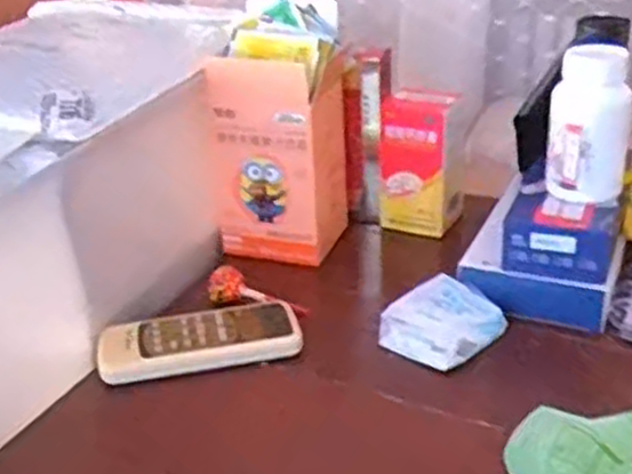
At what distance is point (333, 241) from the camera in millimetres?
700

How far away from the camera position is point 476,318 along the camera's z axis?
0.569m

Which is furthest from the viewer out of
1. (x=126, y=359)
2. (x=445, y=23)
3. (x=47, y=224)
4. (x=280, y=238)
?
(x=445, y=23)

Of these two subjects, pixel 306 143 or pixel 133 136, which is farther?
pixel 306 143

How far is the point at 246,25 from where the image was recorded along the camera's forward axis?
25.59 inches

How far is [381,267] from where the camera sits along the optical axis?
74.3 centimetres

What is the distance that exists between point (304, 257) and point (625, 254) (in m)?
0.245

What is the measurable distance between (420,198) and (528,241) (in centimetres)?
15.0

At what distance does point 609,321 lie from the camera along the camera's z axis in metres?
0.572

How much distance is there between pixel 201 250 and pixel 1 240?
0.240m

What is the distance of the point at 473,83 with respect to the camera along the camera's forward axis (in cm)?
80.0

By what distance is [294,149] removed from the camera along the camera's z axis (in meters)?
0.630

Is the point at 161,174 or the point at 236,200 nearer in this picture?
the point at 161,174

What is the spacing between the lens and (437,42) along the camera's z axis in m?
0.808

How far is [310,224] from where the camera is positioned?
0.659 m

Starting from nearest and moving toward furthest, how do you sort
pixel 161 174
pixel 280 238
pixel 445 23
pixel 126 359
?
pixel 126 359 → pixel 161 174 → pixel 280 238 → pixel 445 23

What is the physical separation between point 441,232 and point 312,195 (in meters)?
0.132

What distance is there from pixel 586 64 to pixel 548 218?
105 millimetres

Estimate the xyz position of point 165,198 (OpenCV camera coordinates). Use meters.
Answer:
(-0.113, -0.029, 0.622)

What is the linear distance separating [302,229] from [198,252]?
0.286ft

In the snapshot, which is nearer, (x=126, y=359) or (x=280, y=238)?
(x=126, y=359)

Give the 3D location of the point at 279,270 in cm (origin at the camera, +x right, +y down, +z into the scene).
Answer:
(-3.1, 2.8, 69.9)

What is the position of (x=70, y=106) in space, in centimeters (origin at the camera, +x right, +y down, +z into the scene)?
(-16.3, -8.6, 55.1)
